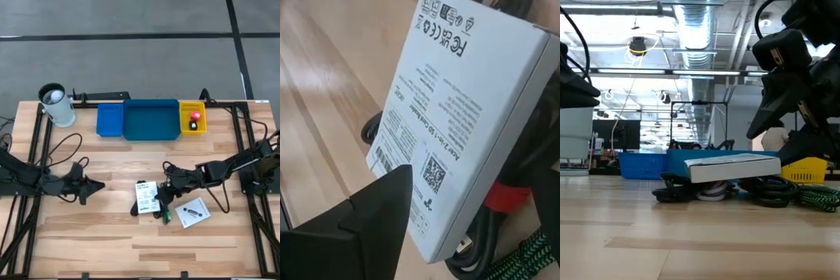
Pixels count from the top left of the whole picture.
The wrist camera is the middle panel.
the box at pixel <462, 133> offset from fingertips along pointing direction (centimeters): 1
